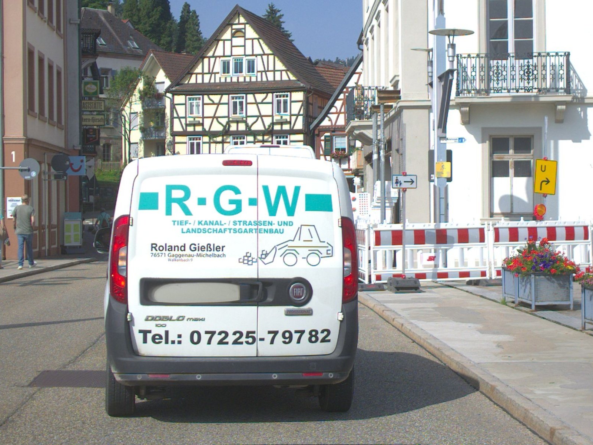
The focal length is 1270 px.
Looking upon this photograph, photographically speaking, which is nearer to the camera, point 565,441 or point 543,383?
point 565,441

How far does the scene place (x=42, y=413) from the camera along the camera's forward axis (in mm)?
9219

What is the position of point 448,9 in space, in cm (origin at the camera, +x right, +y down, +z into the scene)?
(280, -391, 2334)

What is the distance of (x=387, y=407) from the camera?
9.53 metres

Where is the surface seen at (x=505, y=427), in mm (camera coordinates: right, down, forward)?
(1442, 1399, 8733)

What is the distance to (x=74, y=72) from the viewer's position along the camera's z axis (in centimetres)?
4540

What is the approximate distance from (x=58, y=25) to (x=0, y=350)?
29.6 meters

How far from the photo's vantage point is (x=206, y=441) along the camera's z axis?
8.13 metres

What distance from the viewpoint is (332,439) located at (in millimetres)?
8244

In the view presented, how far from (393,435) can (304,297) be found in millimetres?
1085

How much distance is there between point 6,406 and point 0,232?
22.5 m

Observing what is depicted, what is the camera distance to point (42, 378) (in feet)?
36.4

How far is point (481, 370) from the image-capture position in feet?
35.8

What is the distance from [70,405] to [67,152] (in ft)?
102

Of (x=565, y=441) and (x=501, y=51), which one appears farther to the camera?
(x=501, y=51)

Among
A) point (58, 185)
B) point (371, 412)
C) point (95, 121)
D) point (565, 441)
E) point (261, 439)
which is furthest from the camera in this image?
point (95, 121)

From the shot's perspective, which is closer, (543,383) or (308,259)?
(308,259)

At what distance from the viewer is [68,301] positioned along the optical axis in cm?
2042

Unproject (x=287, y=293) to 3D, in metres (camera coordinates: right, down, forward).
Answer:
(-0.06, 0.47, 8.35)

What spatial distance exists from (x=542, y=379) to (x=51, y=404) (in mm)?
3885

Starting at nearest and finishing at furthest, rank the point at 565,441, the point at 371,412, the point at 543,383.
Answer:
the point at 565,441 < the point at 371,412 < the point at 543,383

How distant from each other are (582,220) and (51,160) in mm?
18441

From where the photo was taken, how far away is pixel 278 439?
8252 millimetres
